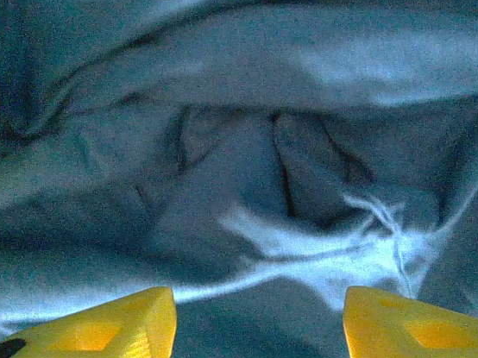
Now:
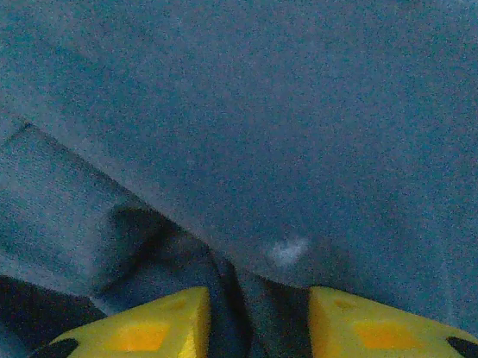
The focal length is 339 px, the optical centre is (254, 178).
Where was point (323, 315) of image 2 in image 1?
on the gripper
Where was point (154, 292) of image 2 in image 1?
moved
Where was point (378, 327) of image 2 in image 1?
on the gripper
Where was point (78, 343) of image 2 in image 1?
on the gripper
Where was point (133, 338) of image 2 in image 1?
on the gripper
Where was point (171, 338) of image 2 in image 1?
on the gripper
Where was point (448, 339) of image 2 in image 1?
on the gripper
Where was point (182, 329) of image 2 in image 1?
on the gripper
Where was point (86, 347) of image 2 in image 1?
on the gripper
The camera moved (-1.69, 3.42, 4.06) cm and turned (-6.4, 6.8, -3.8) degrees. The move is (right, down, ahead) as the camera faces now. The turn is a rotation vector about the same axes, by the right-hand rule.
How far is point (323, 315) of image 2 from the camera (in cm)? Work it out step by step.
Match in image 1: it moves with the camera, so can't triangulate
Estimated depth ≈ 7.6 cm
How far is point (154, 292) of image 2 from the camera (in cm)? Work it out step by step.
Match in image 1: it moved, so can't triangulate
Estimated depth ≈ 9.5 cm
